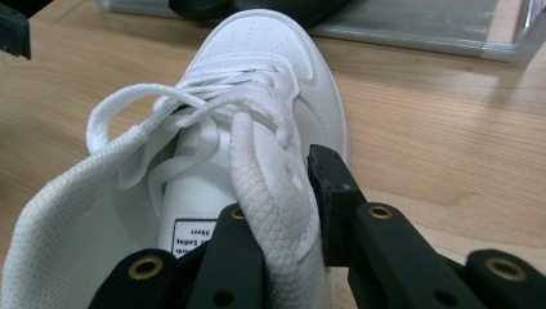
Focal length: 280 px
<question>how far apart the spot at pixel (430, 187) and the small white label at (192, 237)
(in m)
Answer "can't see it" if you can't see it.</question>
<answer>0.131 m</answer>
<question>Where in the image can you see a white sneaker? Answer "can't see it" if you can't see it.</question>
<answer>(271, 77)</answer>
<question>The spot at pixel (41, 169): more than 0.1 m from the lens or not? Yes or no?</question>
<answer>Yes</answer>
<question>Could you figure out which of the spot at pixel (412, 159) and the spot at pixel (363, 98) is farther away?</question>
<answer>The spot at pixel (363, 98)</answer>
